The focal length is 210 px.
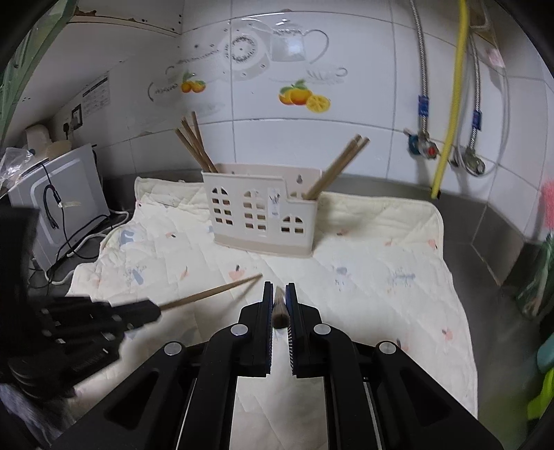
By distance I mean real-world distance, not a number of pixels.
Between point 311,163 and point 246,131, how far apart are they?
0.507 feet

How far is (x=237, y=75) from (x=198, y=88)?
94 mm

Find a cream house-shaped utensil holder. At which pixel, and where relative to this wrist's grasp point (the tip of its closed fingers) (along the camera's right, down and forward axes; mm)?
[261,216], offset (-25, -68, 215)

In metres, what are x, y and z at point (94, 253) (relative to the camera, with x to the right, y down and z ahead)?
(-0.443, 0.045, 0.380)

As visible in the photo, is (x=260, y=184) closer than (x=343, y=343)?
No

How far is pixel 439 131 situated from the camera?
1.018 feet

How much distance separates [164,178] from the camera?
1.576 feet

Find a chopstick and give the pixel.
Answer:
[279, 307]

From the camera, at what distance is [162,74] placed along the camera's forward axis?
1.139ft

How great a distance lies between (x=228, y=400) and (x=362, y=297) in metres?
0.284

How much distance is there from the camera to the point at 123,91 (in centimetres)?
37.2

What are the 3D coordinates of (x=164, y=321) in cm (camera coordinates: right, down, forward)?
(-15.8, 12.2, 25.4)

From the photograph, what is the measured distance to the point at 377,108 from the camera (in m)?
0.329

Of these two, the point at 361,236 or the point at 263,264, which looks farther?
the point at 361,236

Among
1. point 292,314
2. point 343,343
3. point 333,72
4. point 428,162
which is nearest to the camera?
point 343,343

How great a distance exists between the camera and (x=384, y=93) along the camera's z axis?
30.7 centimetres

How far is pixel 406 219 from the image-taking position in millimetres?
392

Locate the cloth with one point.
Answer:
(380,276)

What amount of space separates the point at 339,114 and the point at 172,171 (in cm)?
41.1

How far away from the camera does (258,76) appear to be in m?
0.339

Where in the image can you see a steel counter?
(484,224)
